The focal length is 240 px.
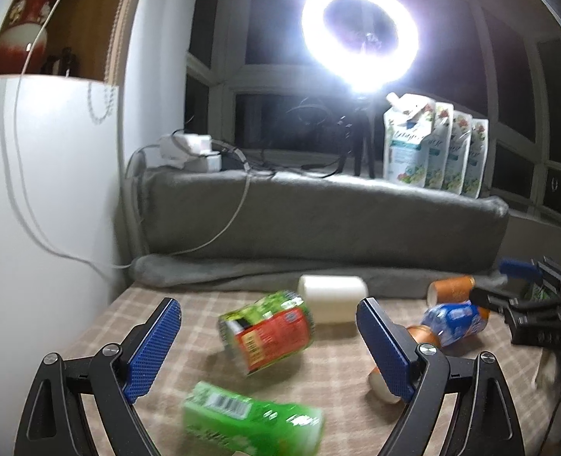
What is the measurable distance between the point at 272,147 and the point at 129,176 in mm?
858

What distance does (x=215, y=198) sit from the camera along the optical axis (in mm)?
412

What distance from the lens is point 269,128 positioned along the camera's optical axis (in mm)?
1143

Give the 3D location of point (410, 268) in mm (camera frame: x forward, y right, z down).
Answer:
(423, 259, 78)

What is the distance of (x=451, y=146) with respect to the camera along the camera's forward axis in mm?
476

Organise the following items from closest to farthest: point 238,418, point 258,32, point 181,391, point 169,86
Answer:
1. point 238,418
2. point 181,391
3. point 169,86
4. point 258,32

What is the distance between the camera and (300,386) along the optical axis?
0.241 meters

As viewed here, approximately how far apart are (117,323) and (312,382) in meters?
0.304

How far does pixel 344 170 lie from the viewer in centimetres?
49.7

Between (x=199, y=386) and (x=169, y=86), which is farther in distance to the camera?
(x=169, y=86)

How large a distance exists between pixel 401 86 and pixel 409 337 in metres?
1.320

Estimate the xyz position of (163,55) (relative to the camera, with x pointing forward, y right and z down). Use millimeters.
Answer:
(446, -296, -454)

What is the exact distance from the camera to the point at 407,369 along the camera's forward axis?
0.063 metres

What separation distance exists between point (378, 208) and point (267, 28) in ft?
3.630

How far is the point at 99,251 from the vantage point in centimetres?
35.6

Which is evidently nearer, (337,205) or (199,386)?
(199,386)

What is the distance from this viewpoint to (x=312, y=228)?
1.395 ft

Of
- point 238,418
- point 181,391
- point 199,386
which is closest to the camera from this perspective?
point 238,418

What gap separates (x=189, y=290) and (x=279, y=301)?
211 mm

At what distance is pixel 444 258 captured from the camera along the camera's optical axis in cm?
42.9

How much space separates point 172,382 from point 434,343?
317 millimetres

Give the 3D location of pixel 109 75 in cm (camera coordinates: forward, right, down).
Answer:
(29.6, -31.9, -29.5)

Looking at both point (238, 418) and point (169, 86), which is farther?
point (169, 86)
